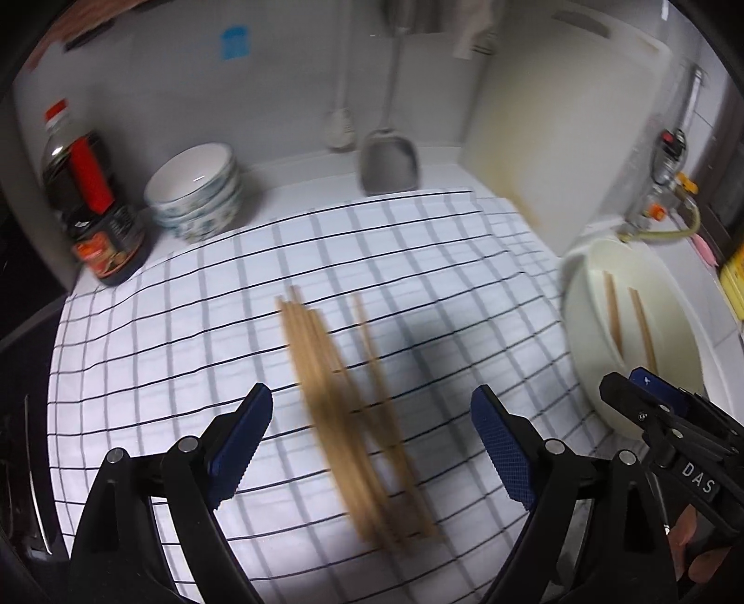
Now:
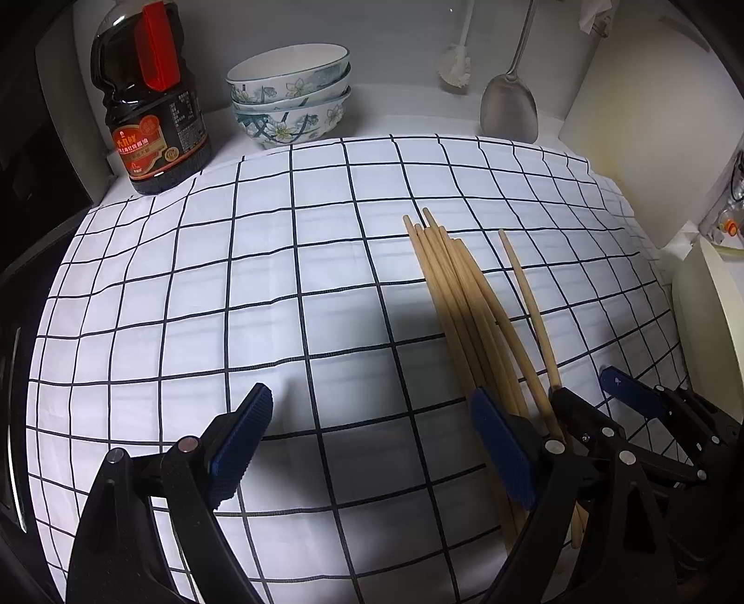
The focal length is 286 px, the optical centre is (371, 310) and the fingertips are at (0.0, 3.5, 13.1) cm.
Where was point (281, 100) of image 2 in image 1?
[184, 214]
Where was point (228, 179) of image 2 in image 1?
[161, 278]
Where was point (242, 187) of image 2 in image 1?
[172, 284]
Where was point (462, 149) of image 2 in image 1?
[335, 218]
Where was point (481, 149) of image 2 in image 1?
[353, 213]
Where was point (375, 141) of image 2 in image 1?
[262, 228]
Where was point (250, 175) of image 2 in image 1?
[176, 273]
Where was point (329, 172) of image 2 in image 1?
[228, 265]
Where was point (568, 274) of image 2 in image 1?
[420, 317]
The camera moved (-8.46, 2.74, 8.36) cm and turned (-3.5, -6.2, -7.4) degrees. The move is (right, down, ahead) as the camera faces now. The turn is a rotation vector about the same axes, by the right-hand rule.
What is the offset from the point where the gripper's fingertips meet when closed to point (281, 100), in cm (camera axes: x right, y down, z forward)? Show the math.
Same point in image 1: (184, 214)
Lens distortion: too large to triangulate
Depth by eye ≈ 17.8 cm
Right of the camera ≈ -7.4 cm
Down from the camera ≈ -17.2 cm
Offset = (right, down, depth) - fingertips = (-7.4, -17.2, 17.8) - (0.0, 3.5, 13.1) = (-7.4, -20.7, 4.7) cm
Would closing now pinch that exact spot? no
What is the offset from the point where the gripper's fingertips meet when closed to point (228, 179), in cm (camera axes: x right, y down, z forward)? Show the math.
Same point in image 1: (161, 278)
Lens distortion: too large to triangulate
Depth by eye ≈ 20.3 cm
Right of the camera ≈ -12.3 cm
Down from the camera ≈ -11.2 cm
Offset = (right, down, depth) - fingertips = (-12.3, -11.2, 20.3) - (0.0, 3.5, 13.1) = (-12.3, -14.7, 7.2) cm
Would closing now pinch that exact spot? no
